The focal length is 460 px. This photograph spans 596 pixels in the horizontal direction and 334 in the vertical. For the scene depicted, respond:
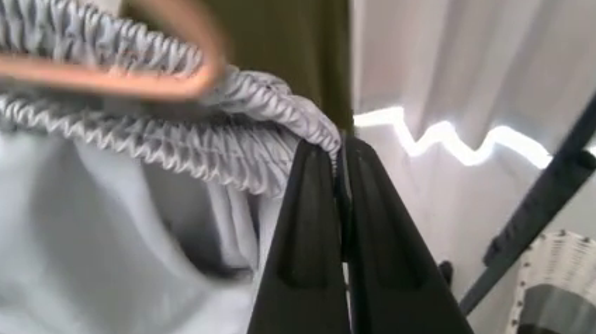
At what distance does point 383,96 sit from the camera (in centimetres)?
135.4

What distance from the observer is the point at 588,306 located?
0.820m

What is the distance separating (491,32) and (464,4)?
0.099 m

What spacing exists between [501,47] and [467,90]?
157 mm

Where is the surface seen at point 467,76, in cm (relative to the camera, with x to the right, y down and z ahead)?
(44.3, -23.9, 118.9)

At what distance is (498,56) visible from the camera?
1118 millimetres

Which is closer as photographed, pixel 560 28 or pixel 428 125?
pixel 560 28

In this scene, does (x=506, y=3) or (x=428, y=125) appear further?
(x=428, y=125)

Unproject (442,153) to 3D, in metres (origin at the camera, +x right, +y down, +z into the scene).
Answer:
(0.426, -0.041, 1.348)

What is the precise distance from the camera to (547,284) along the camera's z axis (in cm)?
82.9

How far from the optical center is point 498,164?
132.7cm

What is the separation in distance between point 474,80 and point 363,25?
0.326 m

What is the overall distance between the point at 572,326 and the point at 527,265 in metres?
0.218

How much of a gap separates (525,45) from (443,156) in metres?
0.386

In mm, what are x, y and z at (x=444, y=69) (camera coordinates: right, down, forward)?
(388, -259, 1199)

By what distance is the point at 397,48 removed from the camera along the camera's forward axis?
3.935ft

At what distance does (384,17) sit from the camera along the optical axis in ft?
3.720

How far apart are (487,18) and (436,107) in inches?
12.70

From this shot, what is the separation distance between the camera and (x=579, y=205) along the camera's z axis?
4.206 ft

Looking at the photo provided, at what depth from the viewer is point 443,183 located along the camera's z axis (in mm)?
1299
